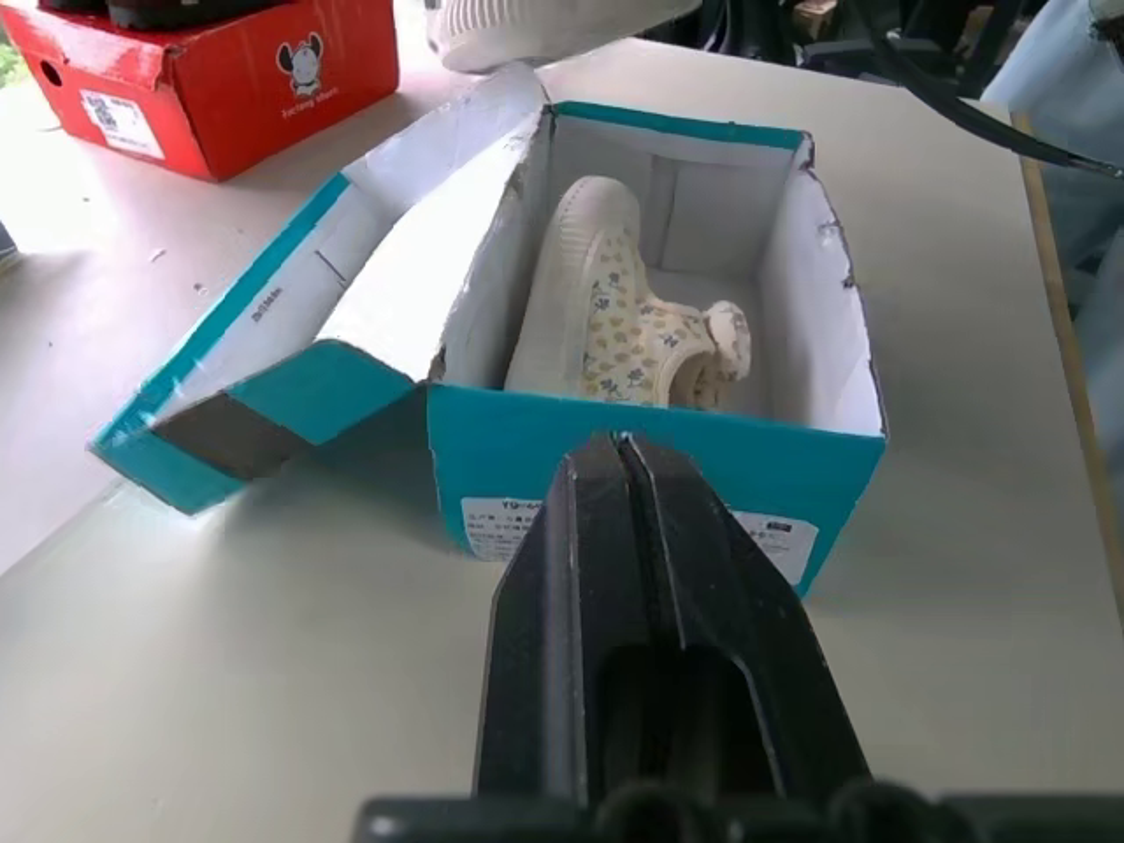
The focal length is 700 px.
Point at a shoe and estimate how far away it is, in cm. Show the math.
Position in the image: (599, 338)
Endpoints: (535, 277), (749, 334)
Size in the image = sqrt((749 - 535)^2 + (334 - 277)^2) = 221 px
Physical size ≈ 8.8 cm
Depth = focal length * physical size / size in the image = 700 * 8.8 / 221 = 27.9 cm
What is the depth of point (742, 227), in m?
0.35
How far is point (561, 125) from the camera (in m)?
0.33
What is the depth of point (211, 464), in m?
0.23
